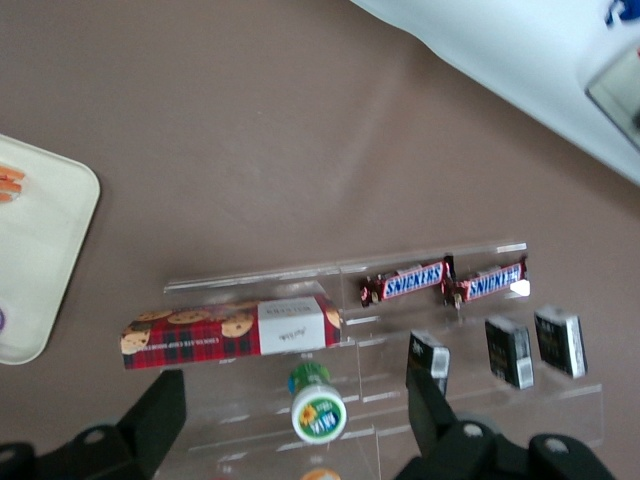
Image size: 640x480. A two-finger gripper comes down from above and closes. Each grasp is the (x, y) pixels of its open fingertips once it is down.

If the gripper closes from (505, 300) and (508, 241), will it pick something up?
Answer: No

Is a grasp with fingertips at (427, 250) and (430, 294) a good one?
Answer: Yes

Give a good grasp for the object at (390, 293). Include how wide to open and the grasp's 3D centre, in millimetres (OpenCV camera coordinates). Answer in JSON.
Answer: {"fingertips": [[432, 251], [450, 308]], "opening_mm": 90, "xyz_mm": [171, 58, 561]}

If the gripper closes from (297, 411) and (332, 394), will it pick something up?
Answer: No

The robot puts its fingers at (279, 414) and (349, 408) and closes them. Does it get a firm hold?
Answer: Yes

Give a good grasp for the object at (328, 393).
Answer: [[281, 415], [348, 390]]

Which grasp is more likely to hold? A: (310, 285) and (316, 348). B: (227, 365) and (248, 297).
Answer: B

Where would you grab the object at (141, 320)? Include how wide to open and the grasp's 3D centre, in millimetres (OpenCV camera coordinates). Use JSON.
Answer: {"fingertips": [[228, 294], [243, 367]], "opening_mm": 89, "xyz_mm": [-104, 107, 452]}

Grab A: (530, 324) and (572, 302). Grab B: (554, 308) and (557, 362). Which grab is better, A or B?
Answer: A

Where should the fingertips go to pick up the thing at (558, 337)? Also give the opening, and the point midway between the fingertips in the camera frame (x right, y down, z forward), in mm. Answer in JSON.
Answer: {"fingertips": [[533, 329], [572, 308]], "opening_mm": 62, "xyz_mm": [294, 101, 491]}

